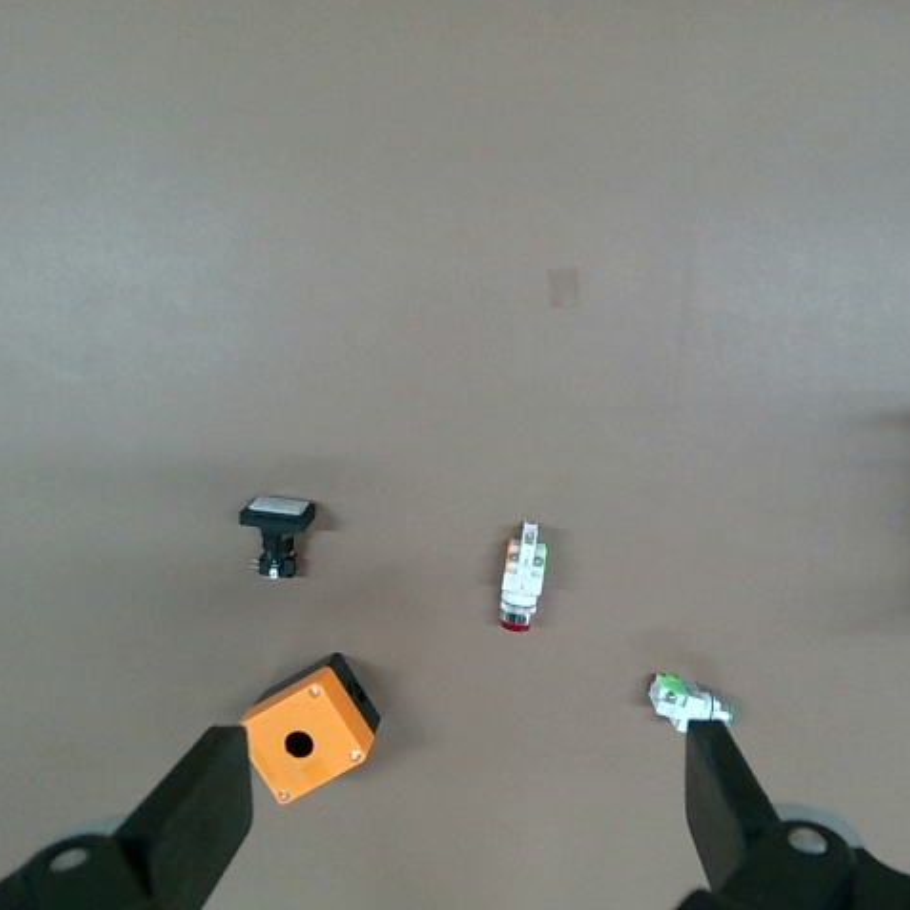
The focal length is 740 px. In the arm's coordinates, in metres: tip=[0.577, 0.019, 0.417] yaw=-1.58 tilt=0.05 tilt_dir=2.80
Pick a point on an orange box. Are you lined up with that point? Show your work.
Orange box: at (311, 727)
Spot straight below the gripper: (515, 467)
Offset right in the image ≈ -0.152 m
Offset up in the image ≈ -0.180 m
Image right, in the arm's axes = (cos(yaw), sin(yaw)) = (cos(-1.58), sin(-1.58)) = (-0.009, -1.000)
Image up, in the arm's axes = (-sin(yaw), cos(yaw)) = (1.000, -0.009)
Move = offset right · image right + offset up · image up = -0.152 · (-0.009, -1.000) + (-0.180) · (1.000, -0.009) = (-0.179, 0.154) m
Target = tip + move = (0.577, 0.019) + (-0.179, 0.154) = (0.398, 0.173) m
Distance to move = √((-0.179)² + 0.154²) = 0.236 m
Lined up (within 0.02 m)? 0.236 ≥ 0.02, so no
